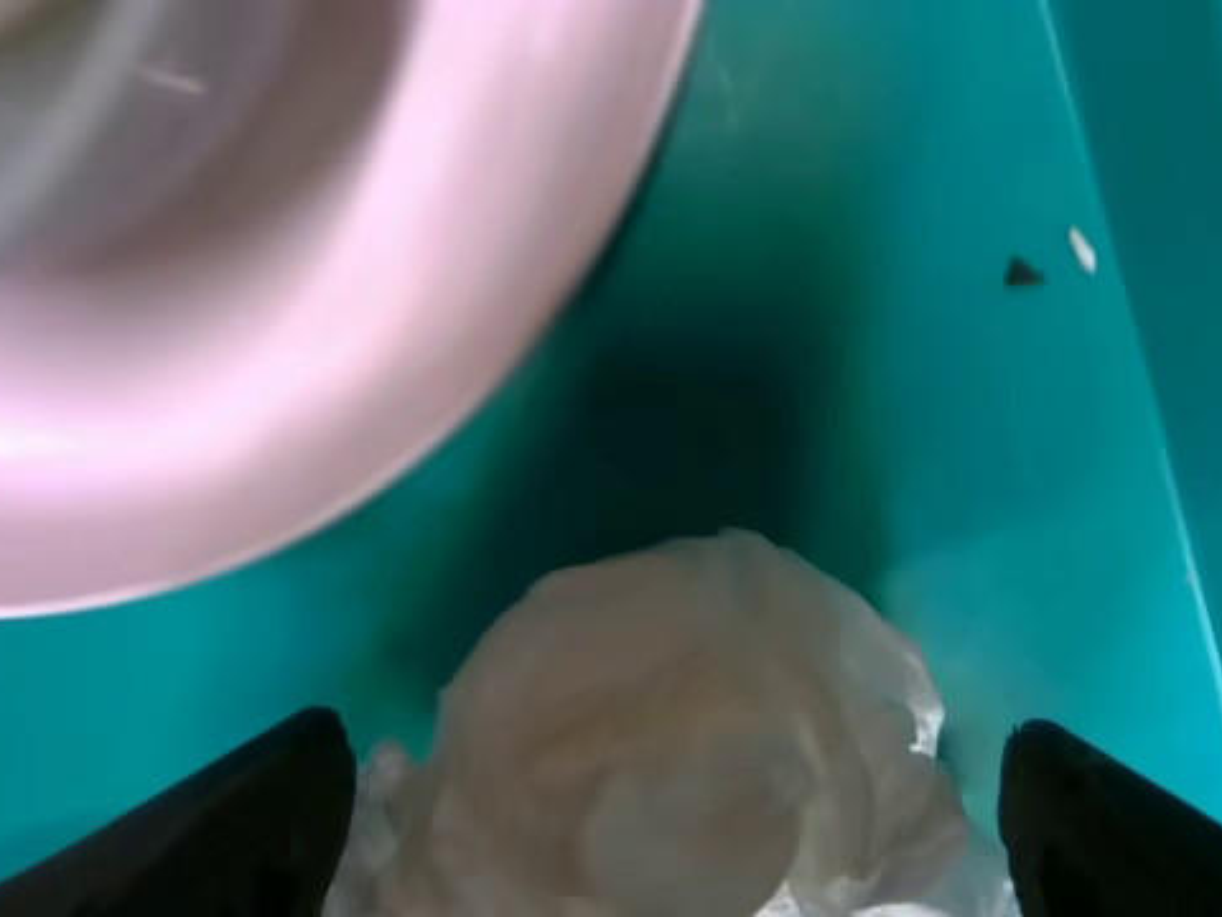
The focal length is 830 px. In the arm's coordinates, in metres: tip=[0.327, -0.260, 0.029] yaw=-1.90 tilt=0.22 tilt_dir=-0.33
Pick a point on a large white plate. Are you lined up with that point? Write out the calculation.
Large white plate: pixel (136, 411)
Spot straight below the gripper: (671, 753)
Offset right in the picture ~ -0.072 m
Offset up in the picture ~ 0.036 m
Picture right, in the arm's axes = (cos(yaw), sin(yaw)) = (cos(-1.90), sin(-1.90)) = (-0.323, -0.946)
Picture up, in the arm's axes = (-sin(yaw), cos(yaw)) = (0.946, -0.323)
Move = offset right * picture right + offset up * picture up = -0.072 * (-0.323, -0.946) + 0.036 * (0.946, -0.323) = (0.057, 0.056) m
Goal = tip + move = (0.327, -0.260) + (0.057, 0.056) = (0.384, -0.204) m
Distance to move = sqrt(0.057**2 + 0.056**2) = 0.080 m
Lined up (within 0.02 m)? 0.080 >= 0.02, so no
